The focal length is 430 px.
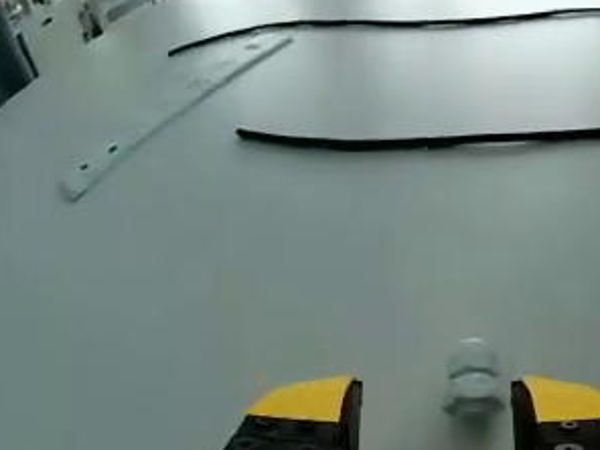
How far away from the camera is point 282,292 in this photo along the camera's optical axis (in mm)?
218

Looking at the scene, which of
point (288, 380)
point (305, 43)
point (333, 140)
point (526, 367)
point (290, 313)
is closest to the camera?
point (526, 367)

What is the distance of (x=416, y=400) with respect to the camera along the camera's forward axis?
0.523ft

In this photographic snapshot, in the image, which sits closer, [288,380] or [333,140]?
[288,380]

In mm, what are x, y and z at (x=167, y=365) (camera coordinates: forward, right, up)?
(206, -72, -71)

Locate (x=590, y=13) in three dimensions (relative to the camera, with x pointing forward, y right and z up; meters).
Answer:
(0.366, 0.320, 0.248)

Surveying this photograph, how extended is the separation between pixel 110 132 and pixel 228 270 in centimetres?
26.7

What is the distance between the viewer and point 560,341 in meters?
0.153

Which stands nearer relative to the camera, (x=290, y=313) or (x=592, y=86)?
(x=290, y=313)

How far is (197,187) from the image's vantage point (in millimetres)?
302

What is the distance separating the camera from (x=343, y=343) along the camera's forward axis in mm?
188

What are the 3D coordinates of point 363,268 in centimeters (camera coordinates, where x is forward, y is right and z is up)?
(21.4, 3.2, -2.2)

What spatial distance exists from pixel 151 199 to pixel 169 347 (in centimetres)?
13.1

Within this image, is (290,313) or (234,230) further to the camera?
(234,230)

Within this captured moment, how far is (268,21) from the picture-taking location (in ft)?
1.764

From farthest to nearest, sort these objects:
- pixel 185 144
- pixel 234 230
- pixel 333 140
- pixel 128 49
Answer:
pixel 128 49, pixel 185 144, pixel 333 140, pixel 234 230

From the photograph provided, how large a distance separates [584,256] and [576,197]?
0.141 ft

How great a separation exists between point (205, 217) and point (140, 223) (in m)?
0.055

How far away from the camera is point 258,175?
0.291 meters

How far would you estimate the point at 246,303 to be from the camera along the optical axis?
0.722 ft

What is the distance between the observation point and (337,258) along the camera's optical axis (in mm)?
223

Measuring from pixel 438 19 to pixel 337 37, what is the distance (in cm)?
11.5

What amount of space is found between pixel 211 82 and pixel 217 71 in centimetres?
2.6
